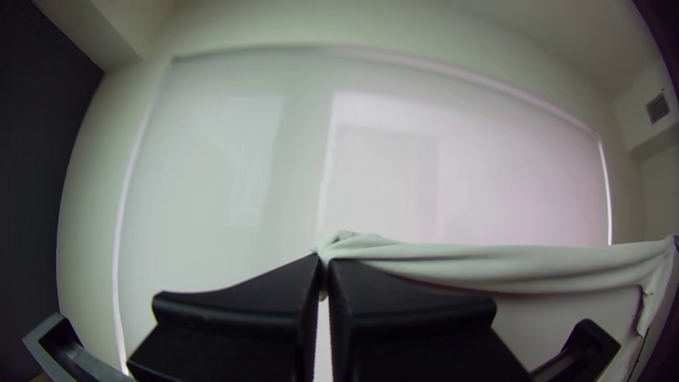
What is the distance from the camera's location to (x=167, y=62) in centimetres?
72.8

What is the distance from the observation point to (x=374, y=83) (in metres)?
0.618

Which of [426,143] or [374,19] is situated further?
[374,19]

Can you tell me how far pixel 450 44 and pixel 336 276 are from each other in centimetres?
87.7

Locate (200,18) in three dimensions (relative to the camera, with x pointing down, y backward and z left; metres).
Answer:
(-0.786, -0.777, 0.553)

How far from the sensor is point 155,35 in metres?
0.808

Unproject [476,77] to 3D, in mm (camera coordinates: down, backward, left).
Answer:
(-366, -593, -477)

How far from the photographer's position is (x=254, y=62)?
675 mm

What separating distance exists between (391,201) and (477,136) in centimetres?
31.8

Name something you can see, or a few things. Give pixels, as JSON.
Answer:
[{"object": "shirt", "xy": [510, 266]}]

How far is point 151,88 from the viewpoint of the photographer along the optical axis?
0.709 m

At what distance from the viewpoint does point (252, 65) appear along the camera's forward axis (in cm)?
67.3

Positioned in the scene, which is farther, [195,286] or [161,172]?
[161,172]

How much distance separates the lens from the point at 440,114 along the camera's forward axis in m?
0.581

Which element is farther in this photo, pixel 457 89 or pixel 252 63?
pixel 252 63

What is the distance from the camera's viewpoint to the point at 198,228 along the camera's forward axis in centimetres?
56.5

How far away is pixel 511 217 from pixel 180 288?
2.908 ft

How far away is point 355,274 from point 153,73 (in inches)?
42.91
